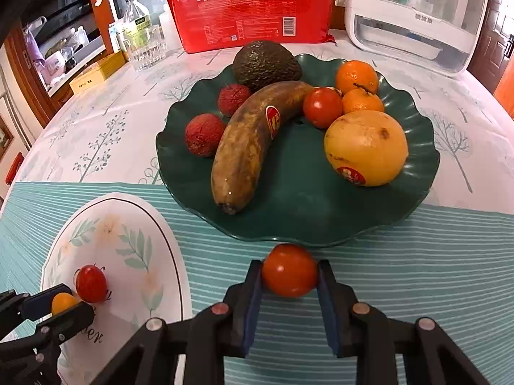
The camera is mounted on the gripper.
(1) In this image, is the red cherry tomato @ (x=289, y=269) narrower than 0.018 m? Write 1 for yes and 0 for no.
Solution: 0
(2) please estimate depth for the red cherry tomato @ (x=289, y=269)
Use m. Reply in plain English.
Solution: That's 0.106 m.
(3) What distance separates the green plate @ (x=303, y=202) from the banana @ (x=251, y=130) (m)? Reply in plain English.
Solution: approx 0.058 m
